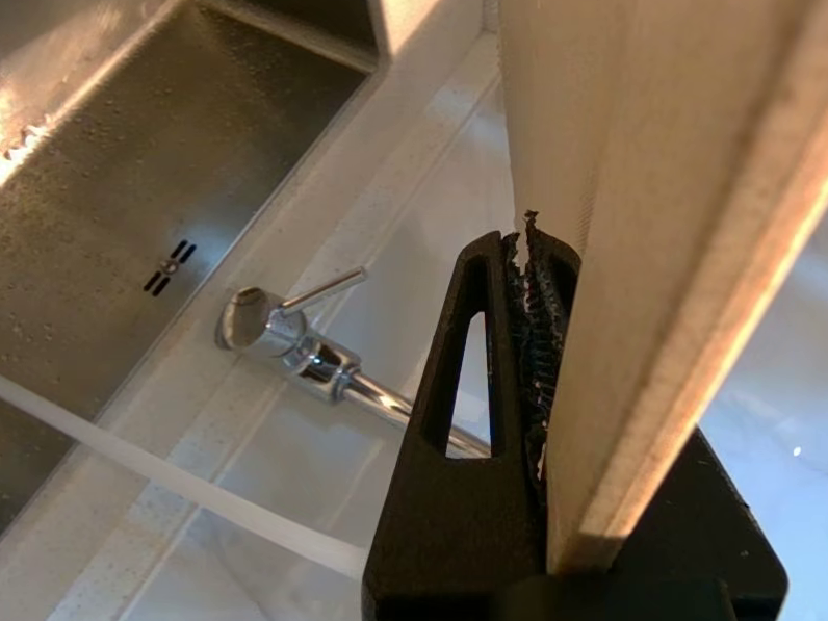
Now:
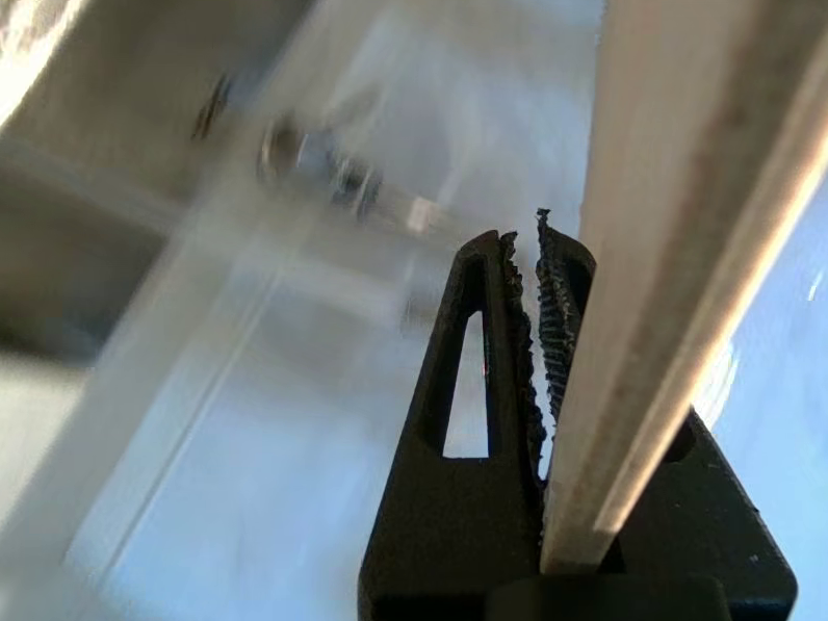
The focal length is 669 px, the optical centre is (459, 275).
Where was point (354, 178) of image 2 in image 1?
[329, 352]
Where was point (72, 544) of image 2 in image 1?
out of view
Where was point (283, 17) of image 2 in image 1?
[268, 166]
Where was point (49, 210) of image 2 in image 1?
out of view
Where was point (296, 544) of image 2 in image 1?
out of view
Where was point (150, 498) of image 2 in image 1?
out of view
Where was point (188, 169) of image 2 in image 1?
[133, 332]
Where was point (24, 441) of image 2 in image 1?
out of view
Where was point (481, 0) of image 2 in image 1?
[487, 160]
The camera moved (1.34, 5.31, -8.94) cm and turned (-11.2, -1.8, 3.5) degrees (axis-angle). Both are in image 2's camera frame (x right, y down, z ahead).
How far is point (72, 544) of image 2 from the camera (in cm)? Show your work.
Same point in image 1: out of view, so can't triangulate
Depth ≈ 59.5 cm
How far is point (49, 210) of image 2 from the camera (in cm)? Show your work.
Same point in image 1: out of view, so can't triangulate
Depth ≈ 58.6 cm
